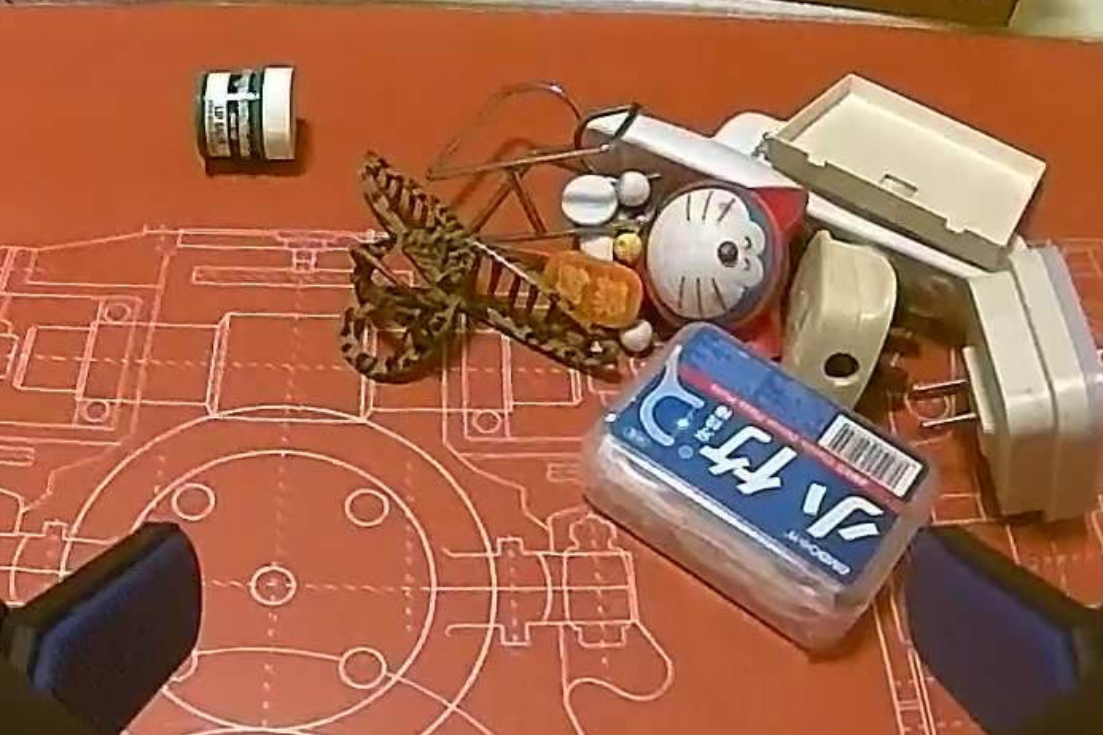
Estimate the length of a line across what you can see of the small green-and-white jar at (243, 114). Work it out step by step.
Real size ≈ 3.4 cm
Endpoints: (194, 114), (293, 114)
Size in the image = 293 - 194 = 99 px
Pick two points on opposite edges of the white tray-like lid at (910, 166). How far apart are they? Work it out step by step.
Real size ≈ 8.9 cm
Endpoints: (796, 113), (1021, 218)
Size in the image = √((1021 - 796)² + (218 - 113)²) = 248 px
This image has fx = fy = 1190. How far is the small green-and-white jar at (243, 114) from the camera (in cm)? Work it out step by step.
Distance from the camera = focal length × real size / size in the image = 1190 × 3.4 / 99 = 40.9 cm
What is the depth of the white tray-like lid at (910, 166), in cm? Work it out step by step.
Distance from the camera = focal length × real size / size in the image = 1190 × 8.9 / 248 = 42.7 cm
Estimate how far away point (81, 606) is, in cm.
10.6
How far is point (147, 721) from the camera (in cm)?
26.4
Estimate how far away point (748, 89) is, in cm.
45.5
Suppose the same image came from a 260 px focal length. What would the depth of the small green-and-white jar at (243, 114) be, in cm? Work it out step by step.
Distance from the camera = focal length × real size / size in the image = 260 × 3.4 / 99 = 8.9 cm
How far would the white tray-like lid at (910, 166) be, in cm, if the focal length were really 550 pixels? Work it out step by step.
Distance from the camera = focal length × real size / size in the image = 550 × 8.9 / 248 = 19.7 cm
